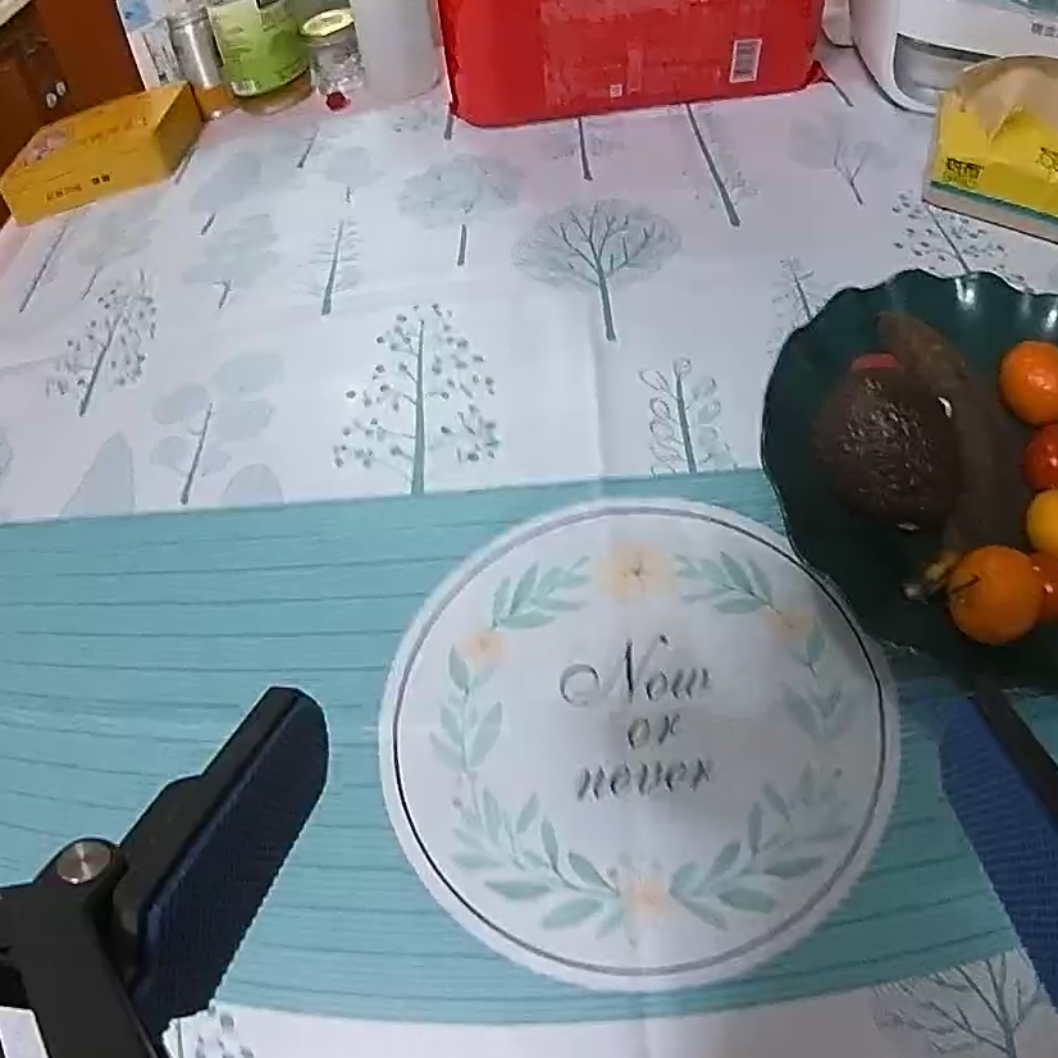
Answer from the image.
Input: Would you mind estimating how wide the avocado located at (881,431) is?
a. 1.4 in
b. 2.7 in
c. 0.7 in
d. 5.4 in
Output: b
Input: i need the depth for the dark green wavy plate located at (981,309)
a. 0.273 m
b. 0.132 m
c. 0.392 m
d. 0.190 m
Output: c
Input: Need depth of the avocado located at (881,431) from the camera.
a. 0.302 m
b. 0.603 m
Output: a
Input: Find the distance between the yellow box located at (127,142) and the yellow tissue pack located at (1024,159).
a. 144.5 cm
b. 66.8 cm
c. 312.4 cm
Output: b
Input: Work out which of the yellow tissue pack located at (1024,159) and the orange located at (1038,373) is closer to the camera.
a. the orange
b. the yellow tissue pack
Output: a
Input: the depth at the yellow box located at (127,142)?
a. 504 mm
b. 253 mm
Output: a
